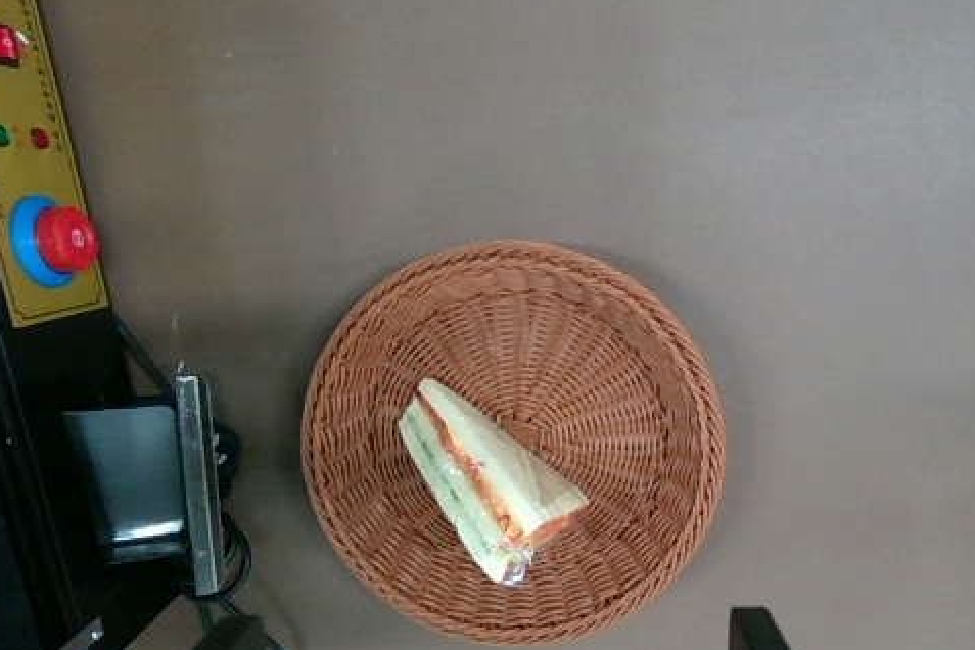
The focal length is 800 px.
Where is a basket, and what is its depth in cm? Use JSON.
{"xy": [626, 321], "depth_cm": 55.4}
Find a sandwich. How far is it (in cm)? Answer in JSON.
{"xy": [485, 481], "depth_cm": 51.3}
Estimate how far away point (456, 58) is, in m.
0.545
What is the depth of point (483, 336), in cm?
57.2
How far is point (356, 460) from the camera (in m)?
0.580
